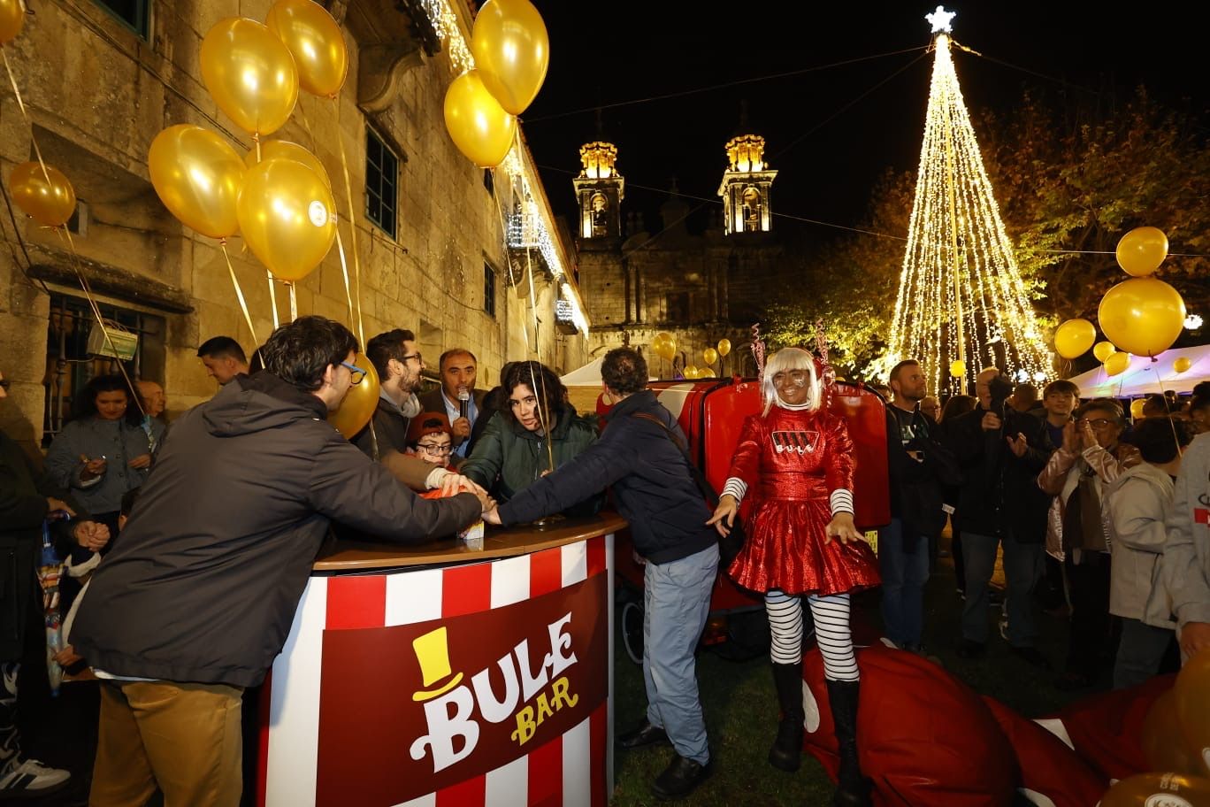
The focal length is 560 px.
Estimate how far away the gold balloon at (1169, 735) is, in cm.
189.7
